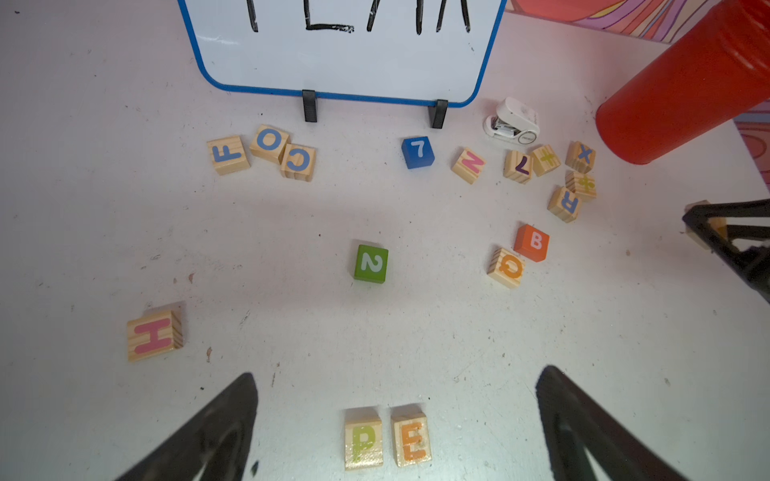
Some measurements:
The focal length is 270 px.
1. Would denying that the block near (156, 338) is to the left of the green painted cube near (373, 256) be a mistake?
Yes.
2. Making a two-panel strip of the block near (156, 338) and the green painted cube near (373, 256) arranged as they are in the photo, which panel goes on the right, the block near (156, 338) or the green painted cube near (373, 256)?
The green painted cube.
